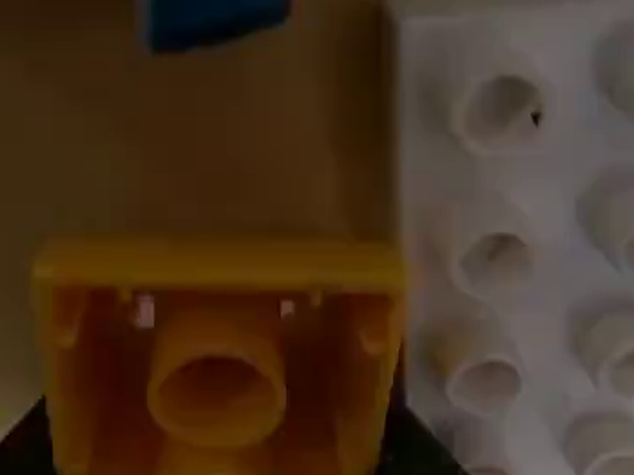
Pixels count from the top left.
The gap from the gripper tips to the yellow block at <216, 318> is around 34 mm.
